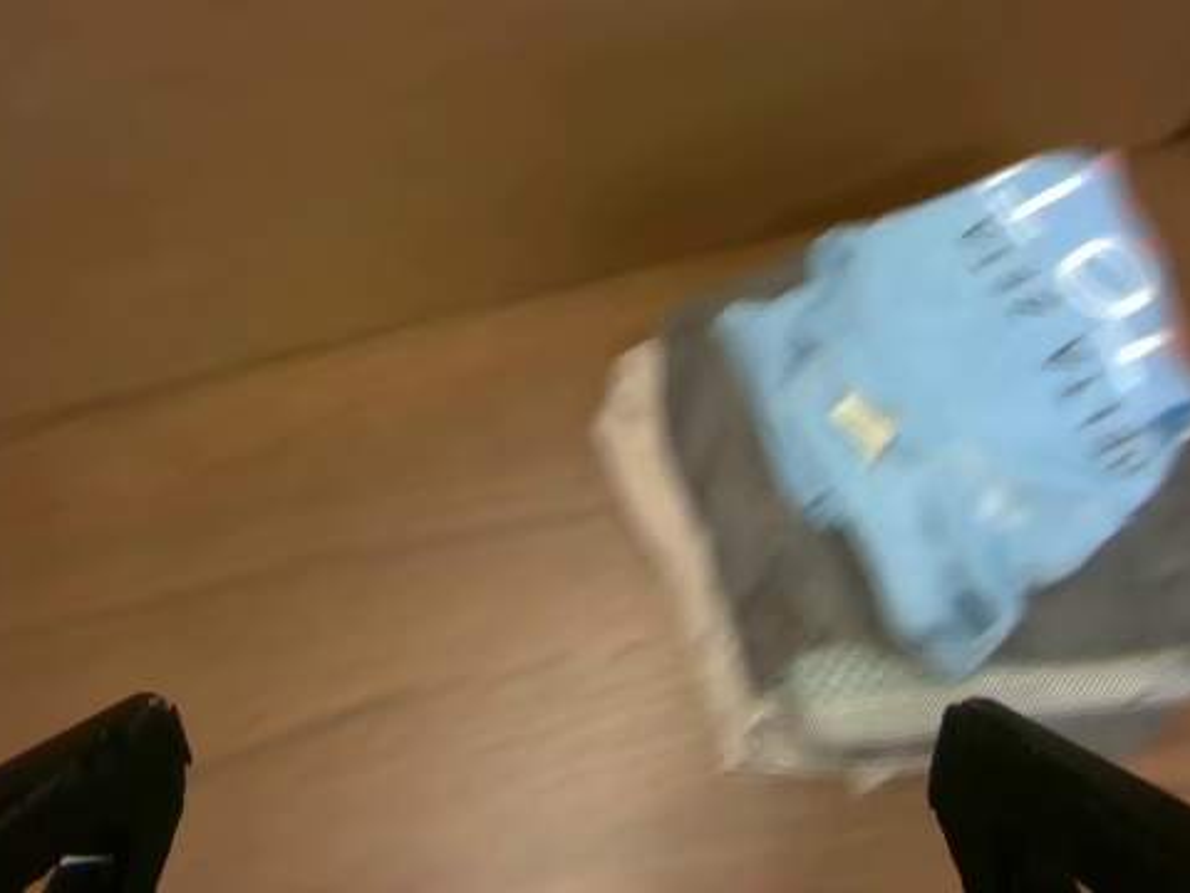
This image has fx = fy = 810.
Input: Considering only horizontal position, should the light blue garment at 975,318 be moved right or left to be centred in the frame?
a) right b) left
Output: b)
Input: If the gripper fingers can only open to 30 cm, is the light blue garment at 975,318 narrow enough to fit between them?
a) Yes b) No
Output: a)
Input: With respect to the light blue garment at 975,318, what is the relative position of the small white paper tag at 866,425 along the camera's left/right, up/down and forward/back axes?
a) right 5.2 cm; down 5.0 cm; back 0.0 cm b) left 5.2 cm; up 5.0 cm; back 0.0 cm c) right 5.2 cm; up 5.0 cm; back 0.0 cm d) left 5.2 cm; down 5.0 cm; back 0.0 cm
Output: d)
